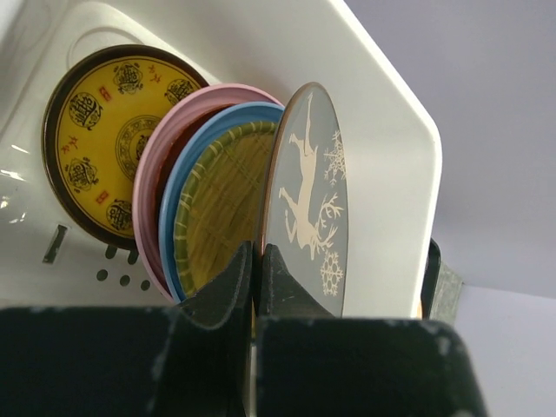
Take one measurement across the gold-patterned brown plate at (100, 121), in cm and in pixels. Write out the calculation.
Actual size ≈ 13.1 cm
Edge pixels: (72, 218), (148, 47)
Size in pixels = sqrt((148 - 72)^2 + (218 - 47)^2) = 187 px
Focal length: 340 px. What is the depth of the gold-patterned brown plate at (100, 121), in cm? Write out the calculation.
Distance = focal length * actual size / size in pixels = 340 * 13.1 / 187 = 23.8 cm
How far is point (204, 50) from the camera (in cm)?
28.9
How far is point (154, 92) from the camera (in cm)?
25.8
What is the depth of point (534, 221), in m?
0.503
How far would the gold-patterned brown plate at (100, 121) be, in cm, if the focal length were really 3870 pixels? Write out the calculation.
Distance = focal length * actual size / size in pixels = 3870 * 13.1 / 187 = 271.1 cm
